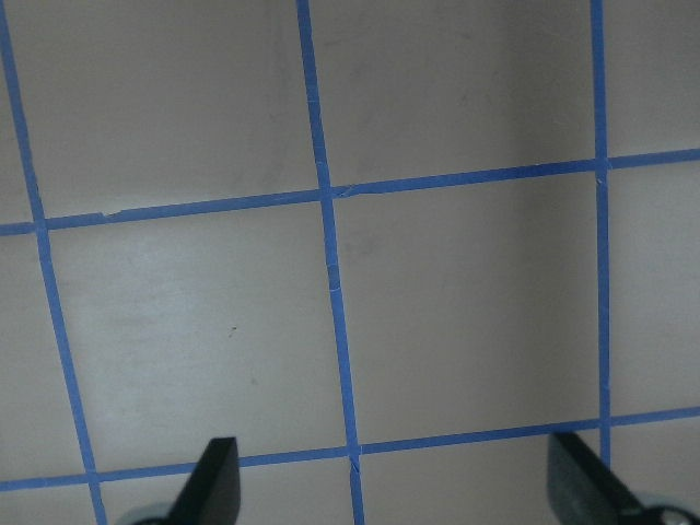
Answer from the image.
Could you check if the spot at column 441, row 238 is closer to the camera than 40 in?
yes

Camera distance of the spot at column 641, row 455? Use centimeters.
I'd say 48.8 cm.

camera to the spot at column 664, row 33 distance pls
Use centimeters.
42.3 cm or so.

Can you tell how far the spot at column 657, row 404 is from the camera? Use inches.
18.9 in or so.

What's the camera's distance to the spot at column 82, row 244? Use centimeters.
About 44.1 cm.

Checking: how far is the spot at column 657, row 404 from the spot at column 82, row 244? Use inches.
Just about 21.5 in.

